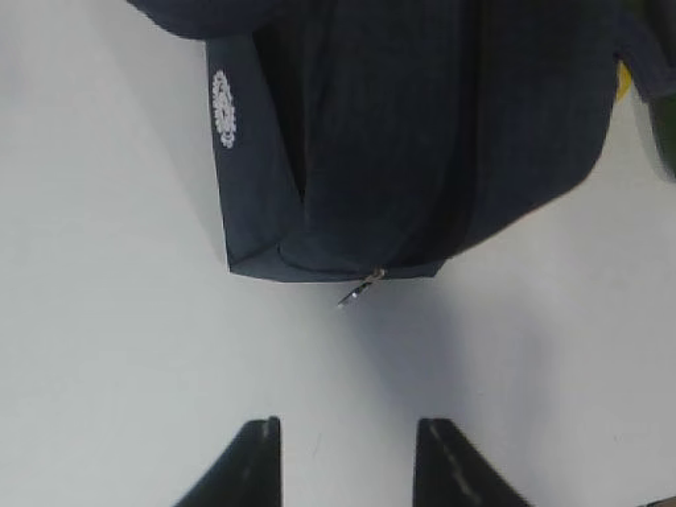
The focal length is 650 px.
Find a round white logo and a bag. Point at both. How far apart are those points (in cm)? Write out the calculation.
Round white logo: pixel (222, 95), depth ≈ 30.7 cm
Bag: pixel (392, 131), depth ≈ 20.0 cm
Offset in the image plane ≈ 8.3 cm
Depth offset = 30.7 − 20.0 = 10.7 cm
Distance = √(offset in the image plane² + depth offset²) = √(8.3² + 10.7²) = 13.5 cm
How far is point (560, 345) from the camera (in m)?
0.382
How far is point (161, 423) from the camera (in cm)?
32.0
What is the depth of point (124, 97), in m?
0.325
